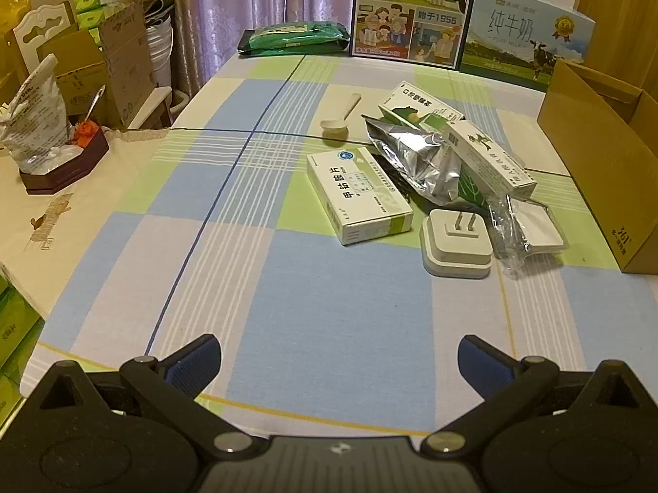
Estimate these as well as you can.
Input: I'd like to know the distance between the open cardboard box at (635,171) and the green packet at (294,37). Measure in cm. Roughly is fine.
Output: The estimated distance from the green packet at (294,37) to the open cardboard box at (635,171) is 62 cm.
Input: Can I get the width of the white plug adapter at (457,242), in cm? Roughly is fine.
Output: From the image, the width of the white plug adapter at (457,242) is estimated at 7 cm.
